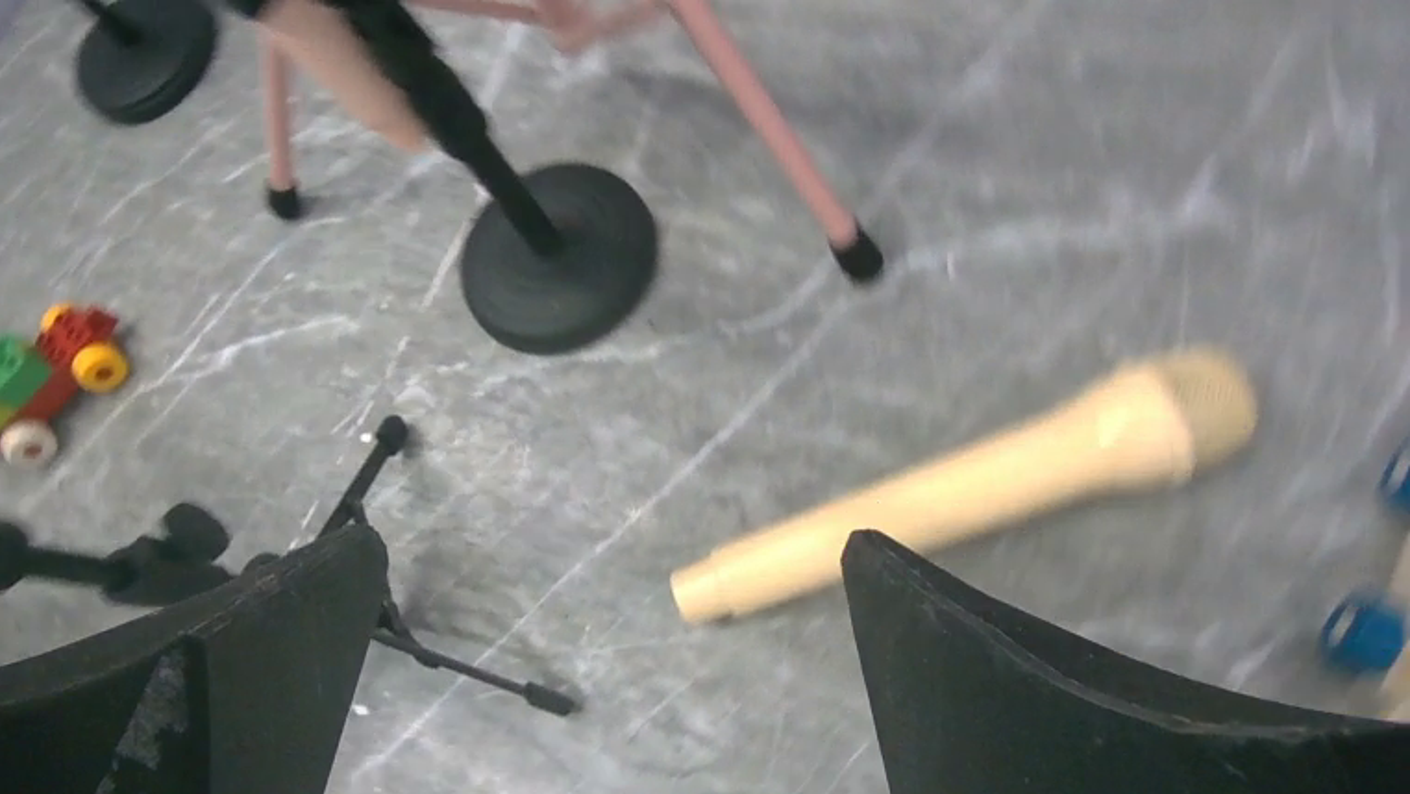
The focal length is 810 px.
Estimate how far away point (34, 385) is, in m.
0.479
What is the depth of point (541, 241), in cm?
40.9
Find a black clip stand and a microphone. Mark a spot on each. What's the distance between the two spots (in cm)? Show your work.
Black clip stand: pixel (148, 47), depth ≈ 56.5 cm
Microphone: pixel (1157, 424), depth ≈ 29.4 cm
Difference in the image plane ≈ 60.6 cm
Depth difference = 56.5 - 29.4 = 27.1 cm
Straight-line distance = √(difference in the image plane² + depth difference²) = √(60.6² + 27.1²) = 66.4 cm
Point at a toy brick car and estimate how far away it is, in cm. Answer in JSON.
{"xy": [17, 384], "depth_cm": 47.2}
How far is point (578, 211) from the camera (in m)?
0.424
